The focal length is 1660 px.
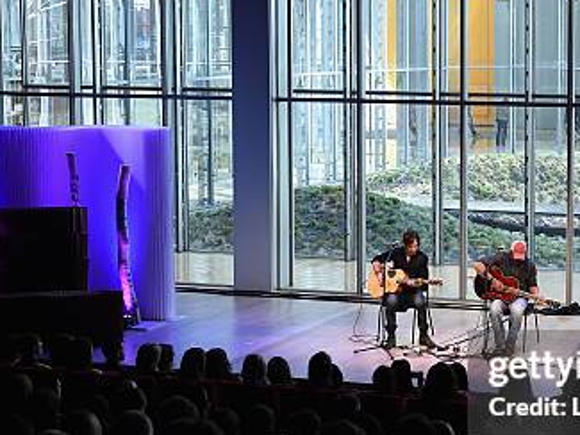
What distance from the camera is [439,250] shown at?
779 inches

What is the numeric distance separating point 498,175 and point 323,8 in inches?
116

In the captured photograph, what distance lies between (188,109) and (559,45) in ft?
15.9

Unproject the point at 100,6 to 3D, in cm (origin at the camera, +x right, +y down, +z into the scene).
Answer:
(-240, -269, 2128)

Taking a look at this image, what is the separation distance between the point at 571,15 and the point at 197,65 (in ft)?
15.9

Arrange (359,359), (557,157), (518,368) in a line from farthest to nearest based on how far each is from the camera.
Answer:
(557,157) → (359,359) → (518,368)

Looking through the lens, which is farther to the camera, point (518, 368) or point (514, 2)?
point (514, 2)

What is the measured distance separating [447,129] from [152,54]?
4017 mm

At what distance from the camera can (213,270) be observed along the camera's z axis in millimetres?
21045

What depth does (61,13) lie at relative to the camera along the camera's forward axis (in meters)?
21.6

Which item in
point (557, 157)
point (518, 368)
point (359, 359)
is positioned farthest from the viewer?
point (557, 157)

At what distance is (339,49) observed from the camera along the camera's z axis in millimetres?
19917

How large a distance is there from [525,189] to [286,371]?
8.82m

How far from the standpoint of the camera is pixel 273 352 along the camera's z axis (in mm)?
16418

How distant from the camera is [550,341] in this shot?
17.1 m

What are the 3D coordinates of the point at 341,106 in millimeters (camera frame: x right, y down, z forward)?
(622, -1339, 19912)

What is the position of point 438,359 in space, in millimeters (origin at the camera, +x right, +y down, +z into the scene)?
(1431, 1371, 15934)

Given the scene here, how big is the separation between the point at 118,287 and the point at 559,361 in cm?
505

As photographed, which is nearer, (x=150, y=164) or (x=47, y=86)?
(x=150, y=164)

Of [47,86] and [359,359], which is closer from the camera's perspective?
[359,359]

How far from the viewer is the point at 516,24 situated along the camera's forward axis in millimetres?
19137

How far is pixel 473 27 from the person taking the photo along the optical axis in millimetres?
19269

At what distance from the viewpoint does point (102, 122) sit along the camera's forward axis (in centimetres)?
2135
